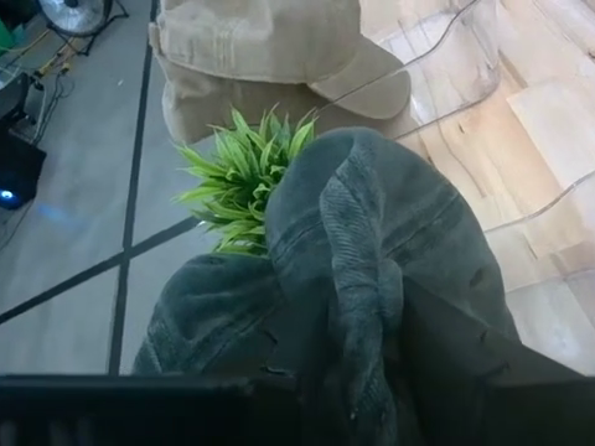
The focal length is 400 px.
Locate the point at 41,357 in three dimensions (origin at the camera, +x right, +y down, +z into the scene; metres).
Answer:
(-1.320, 0.697, 2.153)

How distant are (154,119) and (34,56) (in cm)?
279.6

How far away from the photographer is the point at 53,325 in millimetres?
2226

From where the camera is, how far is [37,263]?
8.638 feet

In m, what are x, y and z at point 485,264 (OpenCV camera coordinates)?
(0.063, 0.014, 0.130)

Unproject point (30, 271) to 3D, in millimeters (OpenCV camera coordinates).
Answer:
(-1677, 309, 2632)

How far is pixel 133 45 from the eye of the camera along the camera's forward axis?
3437 mm

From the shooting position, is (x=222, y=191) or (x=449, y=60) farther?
(x=449, y=60)

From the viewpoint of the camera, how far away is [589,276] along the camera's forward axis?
0.829 ft

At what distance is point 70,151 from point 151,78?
0.861 meters

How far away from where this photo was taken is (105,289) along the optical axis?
2115mm

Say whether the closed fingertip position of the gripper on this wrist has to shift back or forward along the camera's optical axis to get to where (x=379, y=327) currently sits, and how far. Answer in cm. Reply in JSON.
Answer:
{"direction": "back", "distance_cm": 1.8}

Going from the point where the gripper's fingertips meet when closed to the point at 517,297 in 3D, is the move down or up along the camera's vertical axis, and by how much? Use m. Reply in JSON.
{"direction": "down", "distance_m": 0.033}

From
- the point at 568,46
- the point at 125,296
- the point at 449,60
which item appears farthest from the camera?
the point at 125,296

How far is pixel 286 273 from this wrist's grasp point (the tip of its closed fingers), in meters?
0.023

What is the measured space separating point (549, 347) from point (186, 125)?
310 millimetres

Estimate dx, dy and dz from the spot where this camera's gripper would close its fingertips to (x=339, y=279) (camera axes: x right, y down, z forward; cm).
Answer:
(-0.8, -0.7, -1.3)

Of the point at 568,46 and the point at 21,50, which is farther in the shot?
the point at 21,50

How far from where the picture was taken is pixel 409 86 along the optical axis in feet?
1.358

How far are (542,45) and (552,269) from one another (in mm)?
215

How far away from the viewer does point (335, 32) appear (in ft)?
1.010

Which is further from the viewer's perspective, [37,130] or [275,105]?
[37,130]

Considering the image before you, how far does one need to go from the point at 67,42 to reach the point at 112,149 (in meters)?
2.071

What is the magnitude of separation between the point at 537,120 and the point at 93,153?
3091 mm

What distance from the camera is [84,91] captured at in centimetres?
355.5

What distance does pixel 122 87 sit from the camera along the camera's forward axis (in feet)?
10.376

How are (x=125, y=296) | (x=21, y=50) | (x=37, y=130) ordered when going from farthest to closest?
1. (x=21, y=50)
2. (x=37, y=130)
3. (x=125, y=296)
